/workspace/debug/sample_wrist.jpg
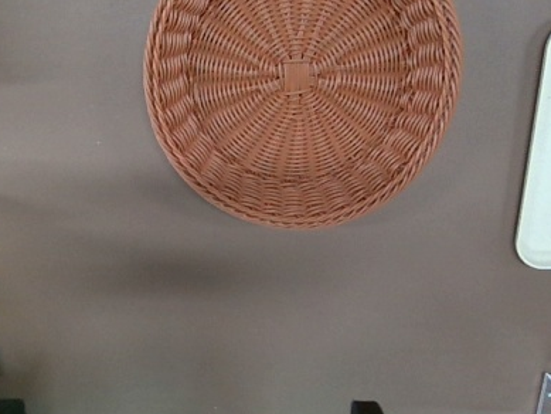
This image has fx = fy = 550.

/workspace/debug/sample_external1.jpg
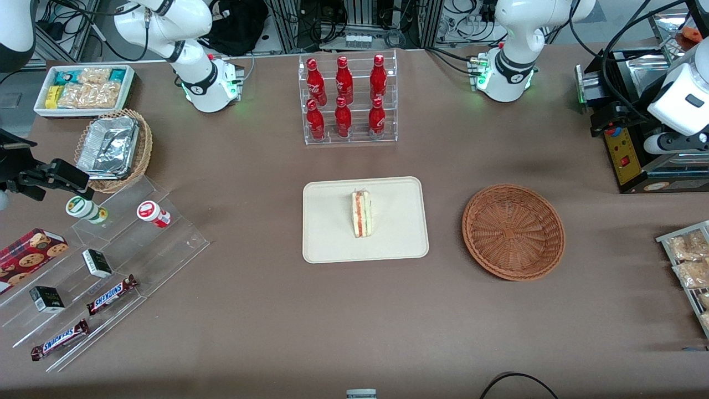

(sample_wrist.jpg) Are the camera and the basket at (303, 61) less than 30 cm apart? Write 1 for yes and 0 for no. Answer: 0
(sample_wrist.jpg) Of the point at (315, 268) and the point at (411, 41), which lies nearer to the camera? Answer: The point at (411, 41).
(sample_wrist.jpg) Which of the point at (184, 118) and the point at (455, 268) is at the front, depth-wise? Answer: The point at (184, 118).
